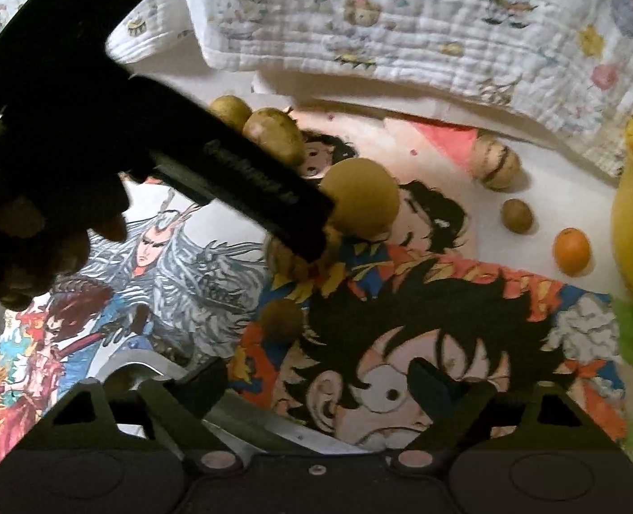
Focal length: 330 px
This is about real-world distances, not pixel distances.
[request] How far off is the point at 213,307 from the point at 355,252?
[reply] approx. 10.7 centimetres
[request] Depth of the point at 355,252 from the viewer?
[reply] approx. 24.2 centimetres
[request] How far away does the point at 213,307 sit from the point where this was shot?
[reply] approx. 21.9 centimetres
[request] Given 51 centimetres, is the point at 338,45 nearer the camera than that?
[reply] yes
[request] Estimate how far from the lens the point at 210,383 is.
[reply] approx. 11.4 centimetres
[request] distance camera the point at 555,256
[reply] approx. 21.5 centimetres
